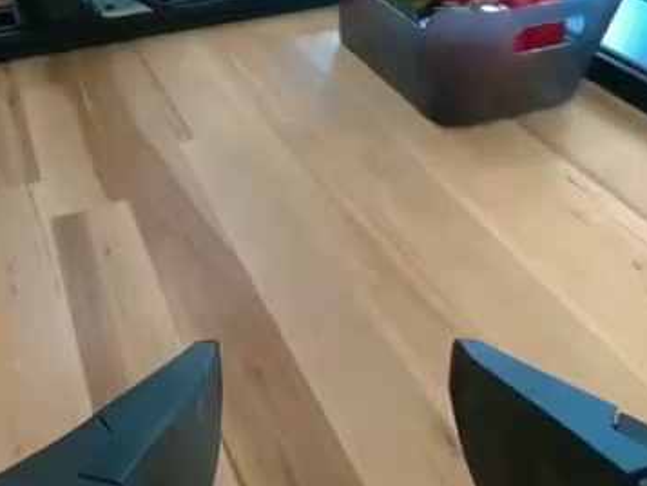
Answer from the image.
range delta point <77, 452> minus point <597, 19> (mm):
-333
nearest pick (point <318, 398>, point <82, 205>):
point <318, 398>
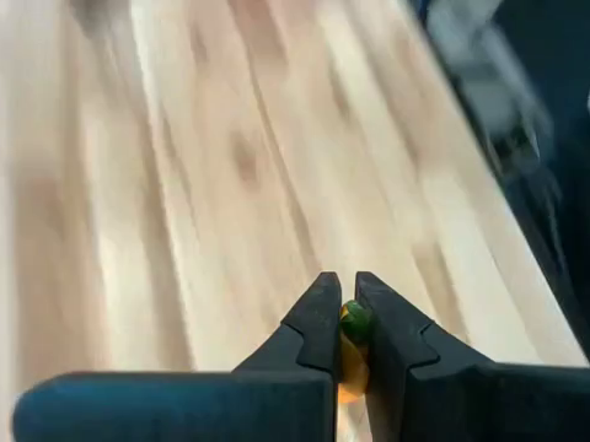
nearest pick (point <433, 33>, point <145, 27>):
point <145, 27>
